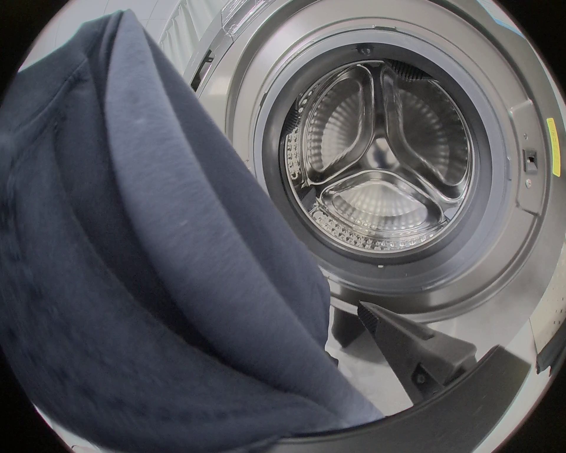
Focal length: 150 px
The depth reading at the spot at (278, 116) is 18.7 cm.
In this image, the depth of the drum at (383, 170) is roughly 35.4 cm.
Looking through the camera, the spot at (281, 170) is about 27.6 cm away.
